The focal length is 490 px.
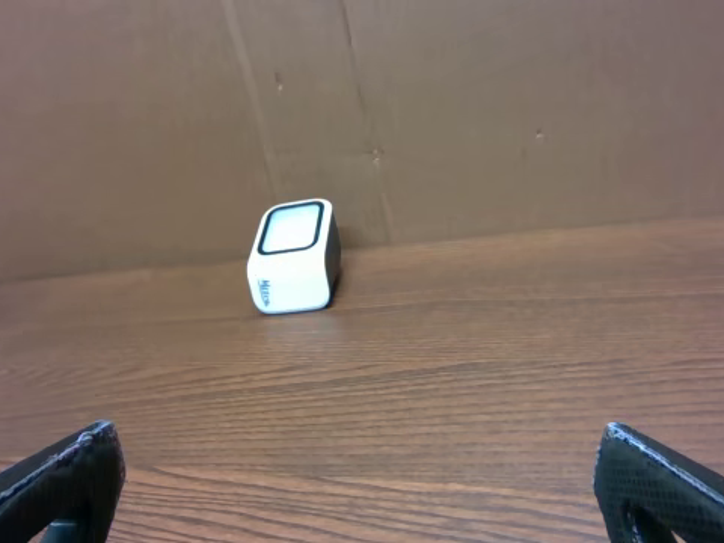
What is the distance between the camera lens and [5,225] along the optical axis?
0.853 meters

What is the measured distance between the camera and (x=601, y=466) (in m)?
0.095

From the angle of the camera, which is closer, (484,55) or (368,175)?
(484,55)

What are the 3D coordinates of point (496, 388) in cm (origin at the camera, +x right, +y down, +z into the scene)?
(10.1, 8.8, 36.9)

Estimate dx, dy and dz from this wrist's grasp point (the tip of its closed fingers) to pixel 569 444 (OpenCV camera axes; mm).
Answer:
(133, 75, 216)

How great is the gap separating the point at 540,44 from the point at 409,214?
0.242 m

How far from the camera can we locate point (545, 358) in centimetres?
38.9

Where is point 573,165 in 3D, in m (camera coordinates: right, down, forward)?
(0.241, -0.121, 0.557)

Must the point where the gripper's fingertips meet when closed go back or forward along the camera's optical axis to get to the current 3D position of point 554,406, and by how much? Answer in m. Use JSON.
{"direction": "forward", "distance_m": 0.247}

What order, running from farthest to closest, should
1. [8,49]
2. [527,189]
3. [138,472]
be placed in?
[8,49] > [527,189] > [138,472]

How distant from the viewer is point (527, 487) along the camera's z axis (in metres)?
0.290

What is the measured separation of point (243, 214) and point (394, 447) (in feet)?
1.507

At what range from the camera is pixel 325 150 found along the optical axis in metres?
0.625

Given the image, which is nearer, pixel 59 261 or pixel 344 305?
pixel 344 305

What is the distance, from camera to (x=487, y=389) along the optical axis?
37.1 cm

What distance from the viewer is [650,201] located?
553 millimetres

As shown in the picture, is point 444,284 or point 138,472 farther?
point 444,284

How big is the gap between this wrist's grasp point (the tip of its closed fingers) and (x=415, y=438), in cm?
26.4

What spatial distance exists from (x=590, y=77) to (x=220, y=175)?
1.560 ft

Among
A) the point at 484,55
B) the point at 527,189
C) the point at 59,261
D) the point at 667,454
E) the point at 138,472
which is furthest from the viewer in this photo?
the point at 59,261

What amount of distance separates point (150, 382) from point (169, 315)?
139 millimetres

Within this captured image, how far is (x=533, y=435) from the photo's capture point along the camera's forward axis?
0.323 meters

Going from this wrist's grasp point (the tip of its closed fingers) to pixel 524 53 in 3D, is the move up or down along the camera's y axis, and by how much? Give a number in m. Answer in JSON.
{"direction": "up", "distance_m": 0.266}

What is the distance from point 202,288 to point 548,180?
45.7 cm

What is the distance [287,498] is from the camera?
31.8 centimetres

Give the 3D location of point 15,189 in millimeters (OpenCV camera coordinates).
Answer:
(-580, -138, 805)
